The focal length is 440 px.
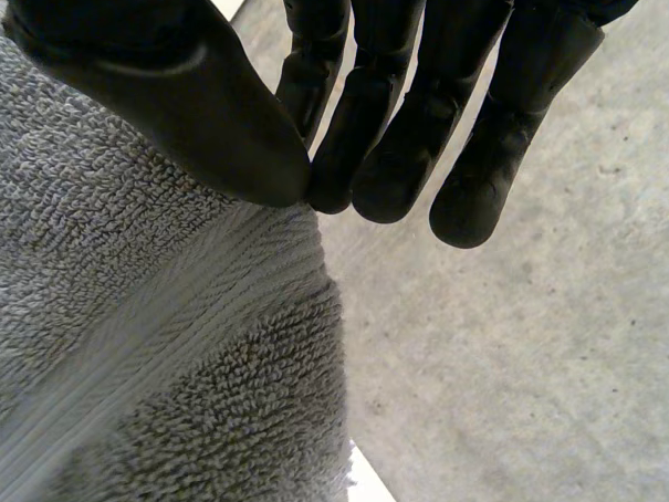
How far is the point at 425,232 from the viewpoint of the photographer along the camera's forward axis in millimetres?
706

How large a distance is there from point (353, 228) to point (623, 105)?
0.428 m

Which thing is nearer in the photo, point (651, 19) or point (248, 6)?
point (651, 19)

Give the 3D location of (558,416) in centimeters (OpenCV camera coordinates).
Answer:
(30.8, 22.8, 60.3)

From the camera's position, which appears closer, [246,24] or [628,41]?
[628,41]

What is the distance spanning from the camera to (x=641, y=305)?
56.5cm

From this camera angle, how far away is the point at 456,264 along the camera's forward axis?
68.0 centimetres

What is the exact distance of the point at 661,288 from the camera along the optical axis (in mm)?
555

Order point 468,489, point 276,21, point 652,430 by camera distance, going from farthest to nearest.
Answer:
point 276,21 → point 468,489 → point 652,430

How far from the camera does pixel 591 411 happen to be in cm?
58.4

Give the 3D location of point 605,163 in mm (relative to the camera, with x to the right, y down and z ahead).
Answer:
(366, -119, 592)

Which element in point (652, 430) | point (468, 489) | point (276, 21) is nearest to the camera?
point (652, 430)

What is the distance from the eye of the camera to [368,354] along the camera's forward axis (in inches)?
29.24

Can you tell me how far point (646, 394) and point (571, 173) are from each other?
11.93 inches

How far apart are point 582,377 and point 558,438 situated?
0.091 meters

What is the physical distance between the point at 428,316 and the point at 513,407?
17.6 centimetres

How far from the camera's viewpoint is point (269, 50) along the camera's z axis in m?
0.878

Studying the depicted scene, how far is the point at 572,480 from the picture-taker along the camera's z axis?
23.27 inches

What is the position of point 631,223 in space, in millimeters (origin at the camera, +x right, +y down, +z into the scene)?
(390, -35, 574)

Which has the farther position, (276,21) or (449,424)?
(276,21)

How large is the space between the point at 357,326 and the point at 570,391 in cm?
32.8

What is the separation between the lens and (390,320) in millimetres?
727

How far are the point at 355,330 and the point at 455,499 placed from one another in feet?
0.973
